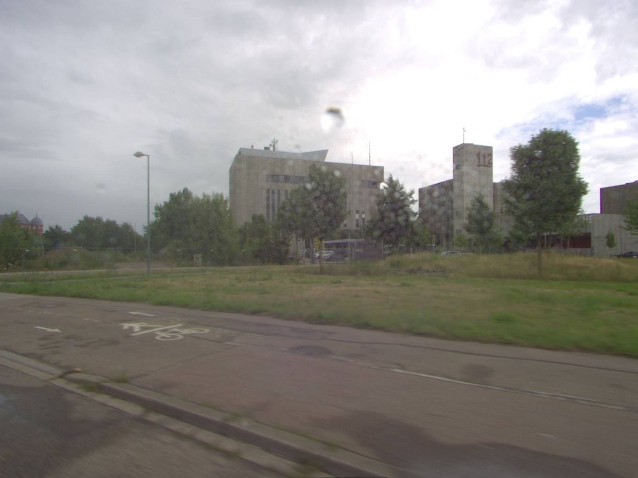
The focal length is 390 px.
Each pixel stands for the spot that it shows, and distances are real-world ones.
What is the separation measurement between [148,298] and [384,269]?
46.4 feet

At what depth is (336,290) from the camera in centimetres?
1403

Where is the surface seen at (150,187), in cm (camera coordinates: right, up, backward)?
(-1009, 293, -2416)

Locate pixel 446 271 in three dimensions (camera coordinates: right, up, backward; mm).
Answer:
(7593, -1826, -22770)

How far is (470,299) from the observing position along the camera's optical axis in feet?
35.2

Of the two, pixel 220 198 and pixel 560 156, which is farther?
pixel 220 198

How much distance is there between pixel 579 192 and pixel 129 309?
1867 cm

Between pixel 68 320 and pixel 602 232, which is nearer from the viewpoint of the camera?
pixel 68 320

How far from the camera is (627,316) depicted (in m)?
7.86

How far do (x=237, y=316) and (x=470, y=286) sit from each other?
1011 centimetres

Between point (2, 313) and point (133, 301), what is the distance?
2.76 meters

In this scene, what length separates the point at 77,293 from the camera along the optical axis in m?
13.0

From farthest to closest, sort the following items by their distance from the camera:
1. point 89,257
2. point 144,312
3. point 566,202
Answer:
point 89,257
point 566,202
point 144,312

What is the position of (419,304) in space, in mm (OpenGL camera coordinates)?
(2567, -1624, -9846)

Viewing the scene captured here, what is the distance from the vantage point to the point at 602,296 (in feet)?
35.3

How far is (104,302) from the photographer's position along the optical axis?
11.1 m

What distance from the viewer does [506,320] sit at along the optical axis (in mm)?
7125

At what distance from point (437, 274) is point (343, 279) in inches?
231

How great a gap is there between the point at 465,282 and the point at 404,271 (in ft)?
15.6

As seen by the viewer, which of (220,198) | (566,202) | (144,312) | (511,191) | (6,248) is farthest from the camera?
(220,198)

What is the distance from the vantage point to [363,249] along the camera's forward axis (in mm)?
53035

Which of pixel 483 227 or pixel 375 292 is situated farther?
pixel 483 227

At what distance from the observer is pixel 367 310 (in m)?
8.88
